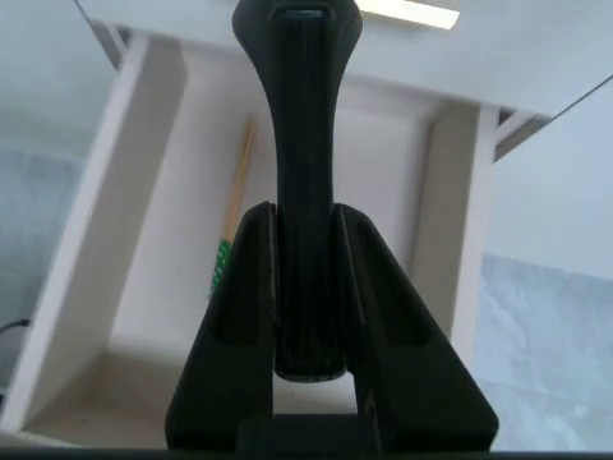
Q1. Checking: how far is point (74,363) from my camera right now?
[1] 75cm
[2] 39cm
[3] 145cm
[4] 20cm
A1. [2] 39cm

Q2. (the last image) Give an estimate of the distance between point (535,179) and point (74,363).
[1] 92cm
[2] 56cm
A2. [2] 56cm

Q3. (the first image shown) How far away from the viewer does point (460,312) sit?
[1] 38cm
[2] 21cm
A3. [1] 38cm

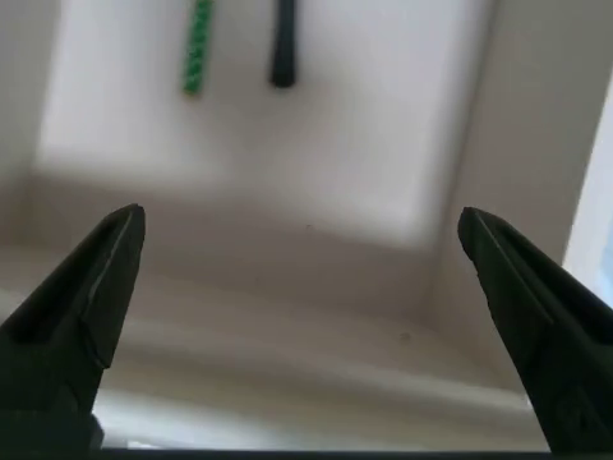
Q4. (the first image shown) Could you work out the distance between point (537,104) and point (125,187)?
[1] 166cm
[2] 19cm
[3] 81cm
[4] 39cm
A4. [4] 39cm

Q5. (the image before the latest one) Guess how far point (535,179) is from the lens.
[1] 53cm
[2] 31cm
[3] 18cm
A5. [1] 53cm

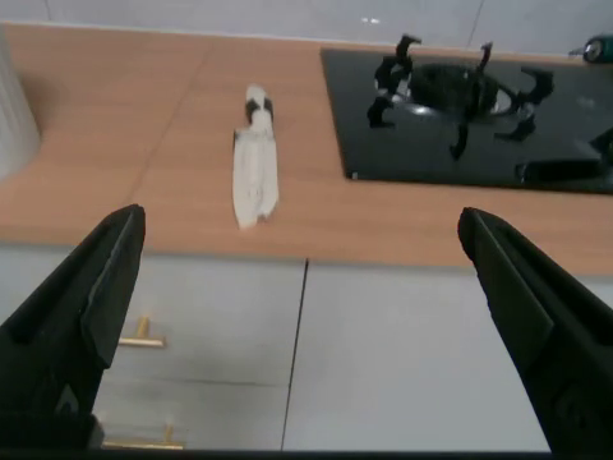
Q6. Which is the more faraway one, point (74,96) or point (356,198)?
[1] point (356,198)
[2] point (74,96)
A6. [2] point (74,96)

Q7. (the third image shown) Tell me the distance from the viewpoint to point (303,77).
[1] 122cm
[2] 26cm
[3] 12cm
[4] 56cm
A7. [4] 56cm

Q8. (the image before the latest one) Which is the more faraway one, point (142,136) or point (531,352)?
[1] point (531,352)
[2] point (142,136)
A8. [2] point (142,136)

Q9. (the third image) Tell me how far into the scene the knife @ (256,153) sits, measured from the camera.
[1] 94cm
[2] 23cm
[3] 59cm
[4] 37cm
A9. [4] 37cm

